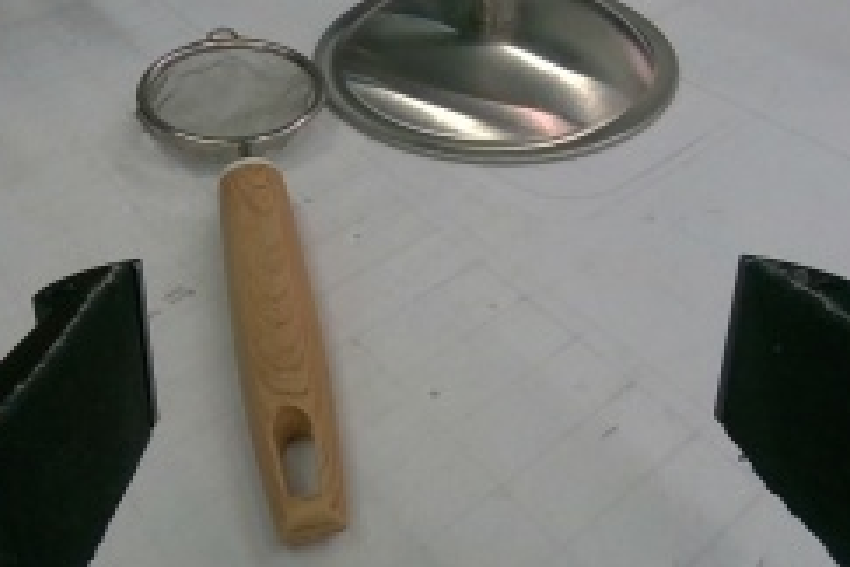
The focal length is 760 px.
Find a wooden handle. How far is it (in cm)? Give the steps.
Position in the image: (271, 299)
Edge pixels: (240, 357), (323, 344)
Apparent size = sqrt((323 - 240)^2 + (357 - 344)^2) = 84 px
Physical size ≈ 2.1 cm
Depth = focal length * physical size / apparent size = 760 * 2.1 / 84 = 19.0 cm
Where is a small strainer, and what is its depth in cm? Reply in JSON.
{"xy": [229, 92], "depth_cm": 30.7}
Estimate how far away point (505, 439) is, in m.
0.19
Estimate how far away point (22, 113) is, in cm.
30.9
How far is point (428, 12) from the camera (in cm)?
33.9
